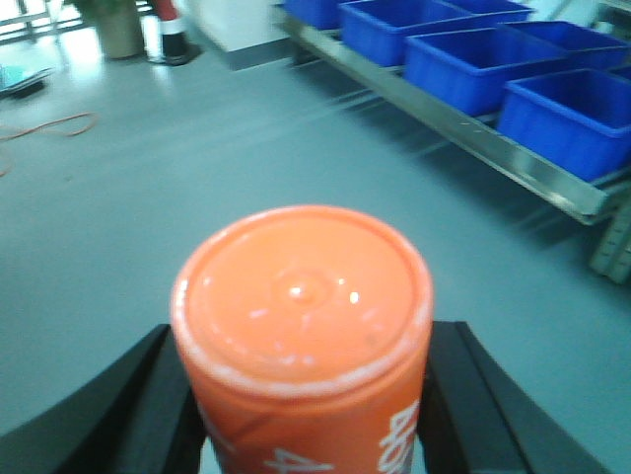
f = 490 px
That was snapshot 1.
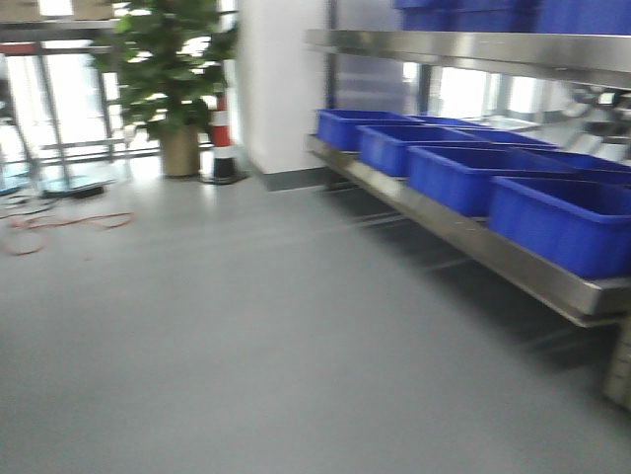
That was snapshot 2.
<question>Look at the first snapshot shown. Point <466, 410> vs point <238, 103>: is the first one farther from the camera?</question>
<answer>no</answer>
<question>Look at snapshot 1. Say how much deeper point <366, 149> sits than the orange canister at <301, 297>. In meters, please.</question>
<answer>Depth difference is 2.0 m.</answer>
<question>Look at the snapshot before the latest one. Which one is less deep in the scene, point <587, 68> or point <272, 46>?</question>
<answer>The nearer one is point <587, 68>.</answer>
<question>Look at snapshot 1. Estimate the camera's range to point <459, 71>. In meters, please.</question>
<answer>Approximately 1.6 m.</answer>
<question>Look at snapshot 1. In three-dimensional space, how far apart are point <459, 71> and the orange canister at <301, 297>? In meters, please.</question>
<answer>About 1.6 m, straight-line.</answer>
